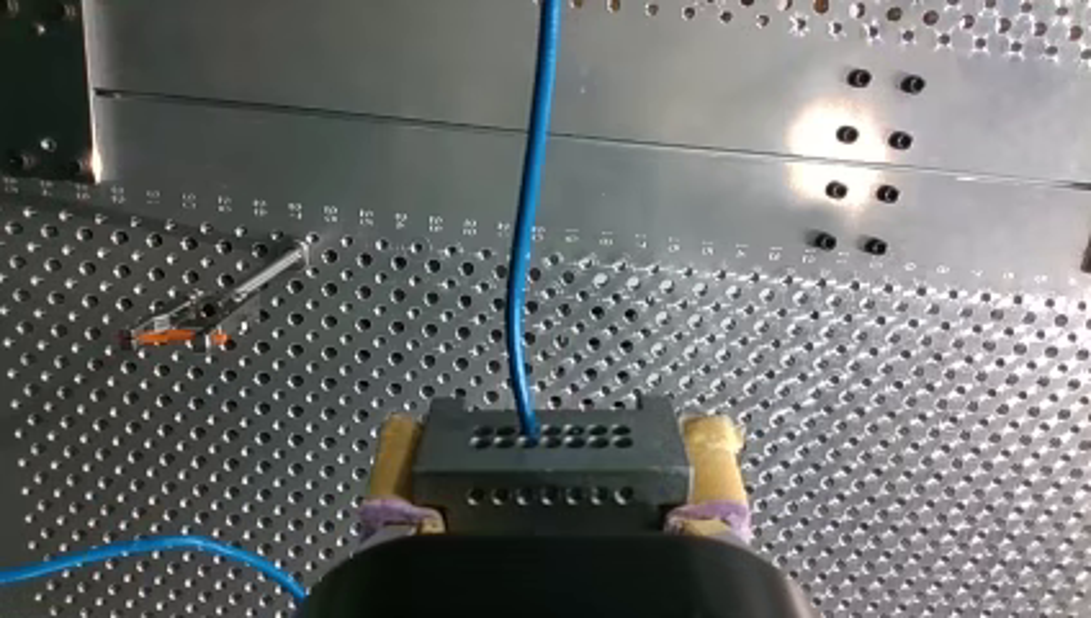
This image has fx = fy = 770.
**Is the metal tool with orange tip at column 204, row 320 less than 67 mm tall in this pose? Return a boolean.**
false

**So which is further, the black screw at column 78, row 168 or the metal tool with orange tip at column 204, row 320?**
the black screw

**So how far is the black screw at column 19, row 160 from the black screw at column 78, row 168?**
35 mm

